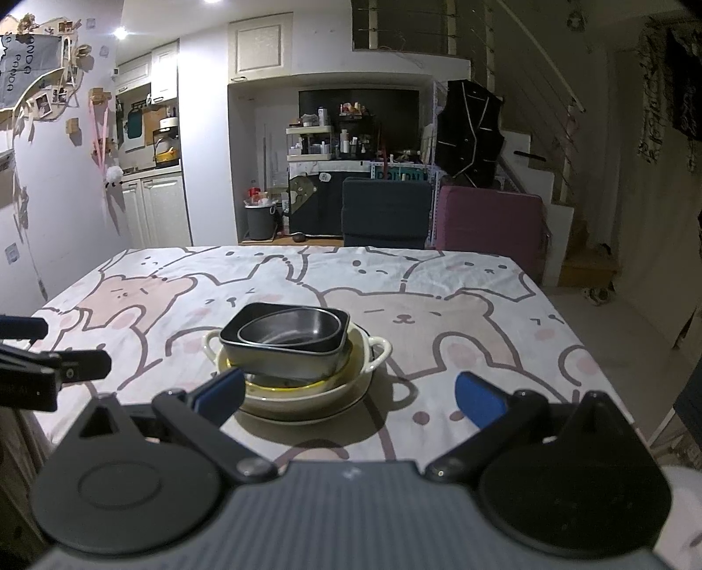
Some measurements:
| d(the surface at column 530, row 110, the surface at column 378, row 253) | 77.1 inches |
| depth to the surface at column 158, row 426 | 3.0 inches |
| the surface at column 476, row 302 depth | 23.3 inches |
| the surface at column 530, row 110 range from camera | 69.8 inches |
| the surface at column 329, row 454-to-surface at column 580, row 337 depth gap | 55.8 inches |
